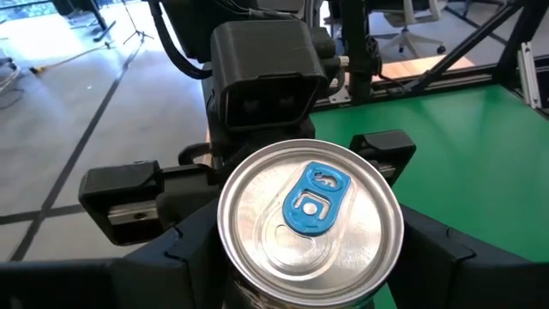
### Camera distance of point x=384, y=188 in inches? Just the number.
3.3

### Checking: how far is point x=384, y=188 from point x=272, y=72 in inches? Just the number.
3.0

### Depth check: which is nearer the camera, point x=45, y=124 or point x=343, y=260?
point x=343, y=260

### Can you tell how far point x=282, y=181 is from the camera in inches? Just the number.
3.4

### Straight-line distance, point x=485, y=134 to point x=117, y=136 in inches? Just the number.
95.8

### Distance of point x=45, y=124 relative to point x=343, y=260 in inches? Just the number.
131.5

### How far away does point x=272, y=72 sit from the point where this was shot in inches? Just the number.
5.1

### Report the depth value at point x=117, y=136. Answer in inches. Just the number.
89.6

